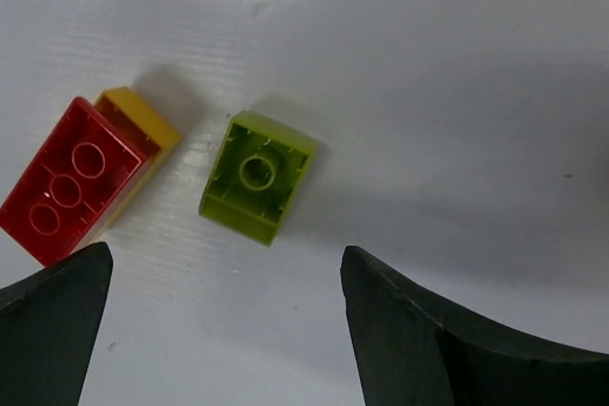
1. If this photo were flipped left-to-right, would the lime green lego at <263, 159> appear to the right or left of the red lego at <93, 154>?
Left
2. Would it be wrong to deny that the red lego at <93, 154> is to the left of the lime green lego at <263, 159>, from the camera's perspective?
Yes
